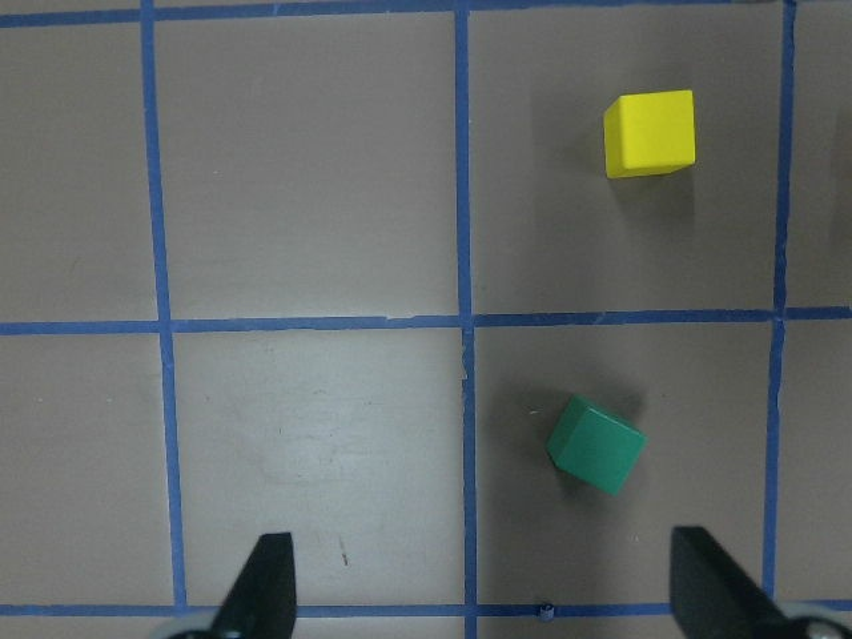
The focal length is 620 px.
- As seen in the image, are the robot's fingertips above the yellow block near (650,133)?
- No.
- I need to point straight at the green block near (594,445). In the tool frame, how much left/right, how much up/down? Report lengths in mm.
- Shift 101 millimeters right and 60 millimeters down.
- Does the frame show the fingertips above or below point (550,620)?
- The fingertips appear above point (550,620) in the frame.
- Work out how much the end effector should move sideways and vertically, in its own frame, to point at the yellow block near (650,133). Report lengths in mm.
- It's 134 millimeters right and 154 millimeters up.
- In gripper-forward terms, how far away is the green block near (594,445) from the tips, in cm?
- The green block near (594,445) is 26.9 centimeters ahead.
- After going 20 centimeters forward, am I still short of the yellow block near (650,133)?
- yes
